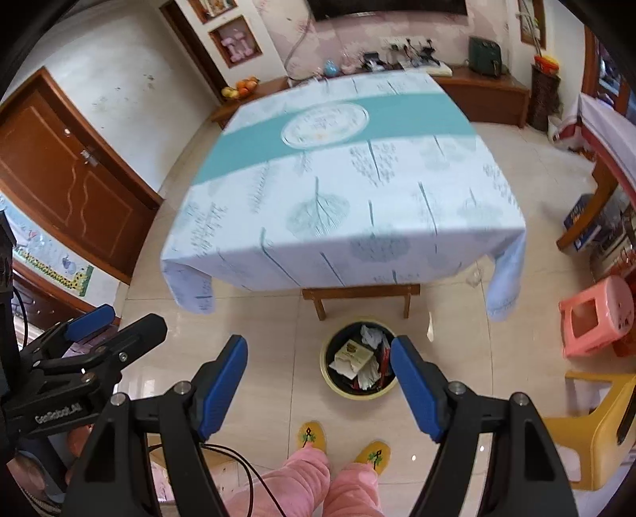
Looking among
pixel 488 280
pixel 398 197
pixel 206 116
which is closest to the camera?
pixel 398 197

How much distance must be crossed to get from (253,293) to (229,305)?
14.6cm

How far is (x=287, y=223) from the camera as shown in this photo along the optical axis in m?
0.37

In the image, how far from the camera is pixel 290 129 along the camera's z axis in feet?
1.66

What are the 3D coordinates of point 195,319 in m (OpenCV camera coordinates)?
(-0.666, 0.244, 1.180)

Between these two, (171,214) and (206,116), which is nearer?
(171,214)

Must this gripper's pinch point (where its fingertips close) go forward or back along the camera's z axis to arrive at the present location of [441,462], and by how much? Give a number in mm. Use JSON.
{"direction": "back", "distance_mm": 82}

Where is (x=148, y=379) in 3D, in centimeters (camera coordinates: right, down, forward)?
(-102.3, 63.4, 110.2)

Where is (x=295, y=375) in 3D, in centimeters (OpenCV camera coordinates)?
(-9.4, 40.3, 90.8)

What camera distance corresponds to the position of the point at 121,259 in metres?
1.65

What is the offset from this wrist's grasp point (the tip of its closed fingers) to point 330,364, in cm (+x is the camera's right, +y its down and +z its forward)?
(3.5, 23.1, 56.0)

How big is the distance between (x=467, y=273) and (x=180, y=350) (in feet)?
4.74

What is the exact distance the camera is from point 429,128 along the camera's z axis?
0.38 metres

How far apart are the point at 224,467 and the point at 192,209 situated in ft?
3.13

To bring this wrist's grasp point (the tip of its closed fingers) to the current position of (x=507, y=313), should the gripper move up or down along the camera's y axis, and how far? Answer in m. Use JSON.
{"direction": "down", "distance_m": 0.042}

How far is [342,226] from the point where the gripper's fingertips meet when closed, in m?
0.23

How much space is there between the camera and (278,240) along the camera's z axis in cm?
35.7

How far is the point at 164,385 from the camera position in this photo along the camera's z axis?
105.7cm

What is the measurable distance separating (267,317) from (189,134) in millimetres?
2567

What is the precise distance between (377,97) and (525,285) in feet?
3.03

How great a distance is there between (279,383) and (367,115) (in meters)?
0.96

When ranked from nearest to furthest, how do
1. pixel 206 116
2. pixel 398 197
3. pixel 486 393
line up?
pixel 398 197 → pixel 486 393 → pixel 206 116

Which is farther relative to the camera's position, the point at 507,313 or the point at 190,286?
the point at 190,286

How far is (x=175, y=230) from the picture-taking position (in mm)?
466

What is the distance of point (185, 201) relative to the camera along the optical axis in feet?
1.65

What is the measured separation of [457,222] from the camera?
0.927ft

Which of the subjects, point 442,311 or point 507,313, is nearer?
point 507,313
